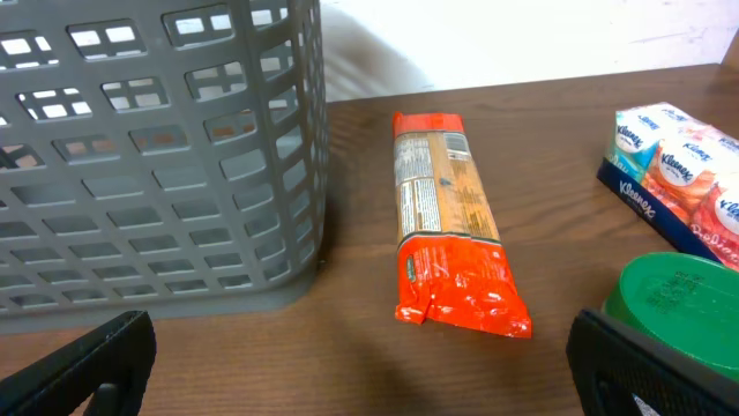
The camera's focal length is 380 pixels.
Locate a green-lidded jar and estimate the distance from the camera (cm). Write "null" for anything that's not in the picture. (676,306), 17.5 cm
From pixel (711,73), how far is the Kleenex tissue pack at (681,173)? (Unit: cm)
Write "null" for anything that's not in the picture. About 41.9 cm.
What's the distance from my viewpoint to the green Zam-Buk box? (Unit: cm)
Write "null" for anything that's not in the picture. null
How far is pixel (520,214) from me, looking through this camera? (Unit: cm) Somewhere near 35.7 cm.
Is there an orange packet in view? Yes.
